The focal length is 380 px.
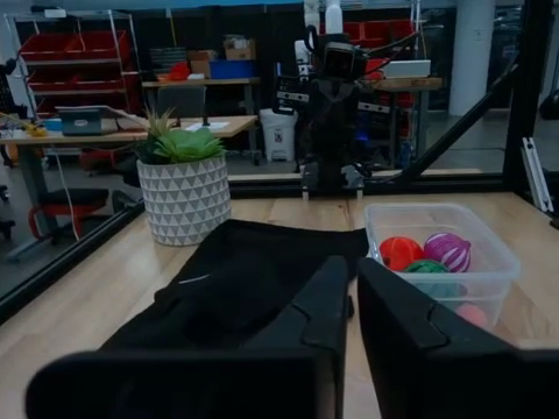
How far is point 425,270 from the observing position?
33.7cm

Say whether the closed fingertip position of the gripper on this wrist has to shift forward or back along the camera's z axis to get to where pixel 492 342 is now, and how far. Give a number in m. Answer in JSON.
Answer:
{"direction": "back", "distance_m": 0.051}

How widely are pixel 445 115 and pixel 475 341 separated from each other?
5322 millimetres

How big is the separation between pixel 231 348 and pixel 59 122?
107.72 inches

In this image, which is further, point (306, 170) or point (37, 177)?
point (37, 177)

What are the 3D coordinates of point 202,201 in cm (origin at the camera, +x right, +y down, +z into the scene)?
(-11.6, -1.1, 58.8)

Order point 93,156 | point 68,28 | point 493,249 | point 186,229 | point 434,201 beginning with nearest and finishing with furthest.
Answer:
point 493,249
point 186,229
point 434,201
point 93,156
point 68,28

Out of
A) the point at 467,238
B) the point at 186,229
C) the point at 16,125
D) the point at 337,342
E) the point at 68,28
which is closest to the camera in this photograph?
the point at 337,342

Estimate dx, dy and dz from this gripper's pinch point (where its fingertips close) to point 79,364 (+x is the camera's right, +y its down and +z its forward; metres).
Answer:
(-0.040, -0.005, -0.071)

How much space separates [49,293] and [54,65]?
5162 mm

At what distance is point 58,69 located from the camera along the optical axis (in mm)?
4728

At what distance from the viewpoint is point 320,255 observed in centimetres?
49.3

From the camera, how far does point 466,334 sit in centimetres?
6.0

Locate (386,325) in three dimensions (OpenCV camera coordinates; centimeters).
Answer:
(2.2, 2.4, 7.6)

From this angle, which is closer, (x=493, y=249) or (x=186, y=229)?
(x=493, y=249)

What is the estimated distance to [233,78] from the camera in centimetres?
433.6

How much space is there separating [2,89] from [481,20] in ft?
16.29

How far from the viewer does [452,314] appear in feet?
0.22

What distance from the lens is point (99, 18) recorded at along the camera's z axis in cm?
477.4

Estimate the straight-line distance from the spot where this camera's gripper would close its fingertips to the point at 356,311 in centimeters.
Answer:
29.2

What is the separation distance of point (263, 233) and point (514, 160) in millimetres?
522

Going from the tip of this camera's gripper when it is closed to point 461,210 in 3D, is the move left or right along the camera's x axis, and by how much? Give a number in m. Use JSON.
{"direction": "right", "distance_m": 0.187}

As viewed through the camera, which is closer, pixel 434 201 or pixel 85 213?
pixel 434 201

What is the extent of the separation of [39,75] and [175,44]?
1.65m

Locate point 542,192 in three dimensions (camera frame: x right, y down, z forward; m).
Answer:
(0.472, -0.031, 0.629)

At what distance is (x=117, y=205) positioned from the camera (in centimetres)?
78.2

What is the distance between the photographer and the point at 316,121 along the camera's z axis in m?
0.70
